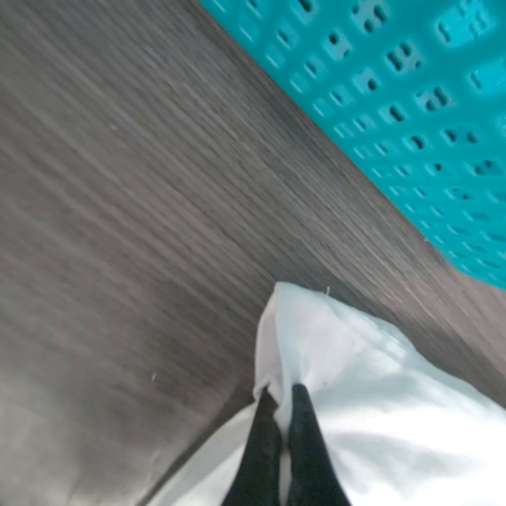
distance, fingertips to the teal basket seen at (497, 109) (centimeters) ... 9.7
